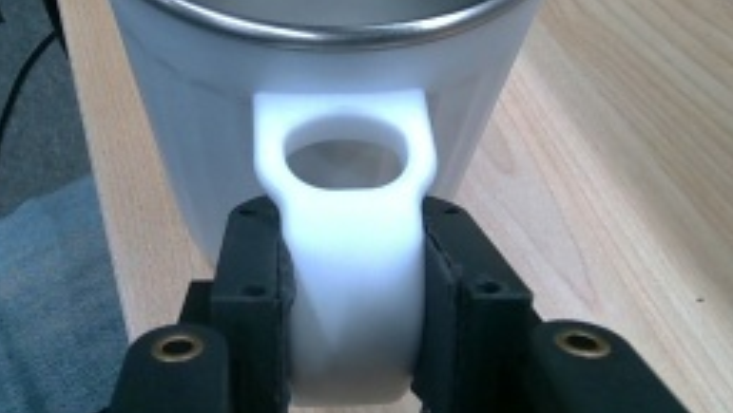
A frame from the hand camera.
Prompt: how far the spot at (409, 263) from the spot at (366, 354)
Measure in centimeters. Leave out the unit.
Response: 1.3

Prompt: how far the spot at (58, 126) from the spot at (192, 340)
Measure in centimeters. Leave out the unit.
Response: 101.1

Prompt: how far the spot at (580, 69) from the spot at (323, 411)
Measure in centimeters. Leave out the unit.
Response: 15.4

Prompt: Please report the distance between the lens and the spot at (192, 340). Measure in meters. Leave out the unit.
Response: 0.066

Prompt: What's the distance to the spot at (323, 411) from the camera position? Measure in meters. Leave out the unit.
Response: 0.157

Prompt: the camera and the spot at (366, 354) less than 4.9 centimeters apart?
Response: no

